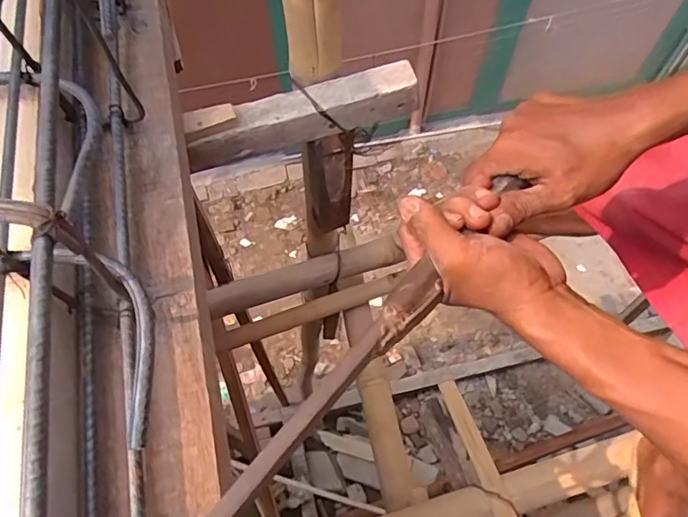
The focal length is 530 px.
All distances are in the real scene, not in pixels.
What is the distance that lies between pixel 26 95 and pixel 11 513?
0.322 metres

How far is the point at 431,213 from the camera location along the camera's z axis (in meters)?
0.332

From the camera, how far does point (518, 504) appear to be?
0.750 m

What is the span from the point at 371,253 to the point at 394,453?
1.192 ft

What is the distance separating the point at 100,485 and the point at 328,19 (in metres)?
0.471

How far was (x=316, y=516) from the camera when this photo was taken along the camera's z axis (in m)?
2.421

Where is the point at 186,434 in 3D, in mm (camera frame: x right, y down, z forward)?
(-110, 123, 369)

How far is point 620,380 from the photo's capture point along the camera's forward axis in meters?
0.290

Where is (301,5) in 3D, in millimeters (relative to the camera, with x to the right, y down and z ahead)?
(-42, -249, 530)

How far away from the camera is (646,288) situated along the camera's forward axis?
0.620 metres

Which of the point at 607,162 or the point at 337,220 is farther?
the point at 337,220

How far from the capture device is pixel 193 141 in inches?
22.87

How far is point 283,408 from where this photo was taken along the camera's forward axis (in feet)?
9.085

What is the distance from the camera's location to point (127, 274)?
34.1 cm

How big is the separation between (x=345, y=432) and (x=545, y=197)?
8.386ft

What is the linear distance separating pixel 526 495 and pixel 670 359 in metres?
0.545

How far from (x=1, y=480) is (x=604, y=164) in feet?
1.351

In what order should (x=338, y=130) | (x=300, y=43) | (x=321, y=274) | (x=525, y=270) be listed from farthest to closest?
(x=321, y=274) → (x=338, y=130) → (x=300, y=43) → (x=525, y=270)

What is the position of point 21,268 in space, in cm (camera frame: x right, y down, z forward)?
(-20.7, 0.7, 34.3)

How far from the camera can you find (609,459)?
77.2cm

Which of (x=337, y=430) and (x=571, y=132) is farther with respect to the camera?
(x=337, y=430)

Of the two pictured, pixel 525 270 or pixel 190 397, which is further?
pixel 190 397

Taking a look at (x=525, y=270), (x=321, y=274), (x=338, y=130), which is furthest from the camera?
(x=321, y=274)
